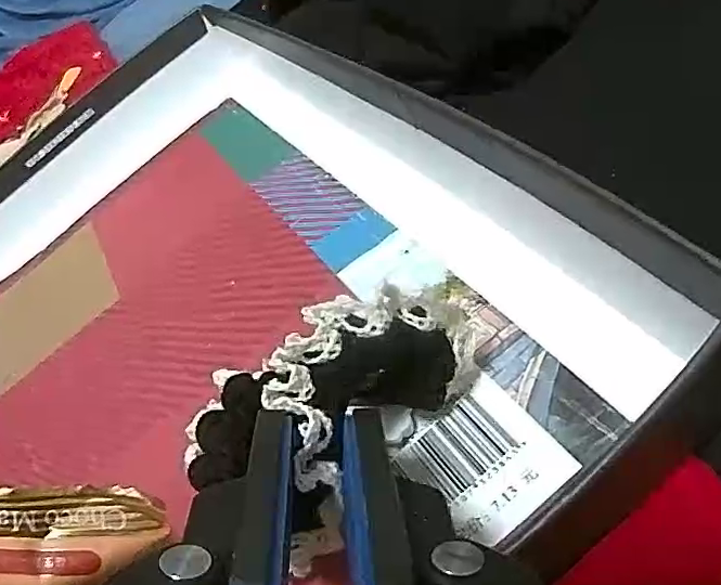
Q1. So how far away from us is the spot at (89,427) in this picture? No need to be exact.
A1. 8 in

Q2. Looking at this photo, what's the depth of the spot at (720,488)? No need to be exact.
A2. 5 in

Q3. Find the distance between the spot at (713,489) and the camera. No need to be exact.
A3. 5 in

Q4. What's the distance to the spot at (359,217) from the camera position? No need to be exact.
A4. 8 in

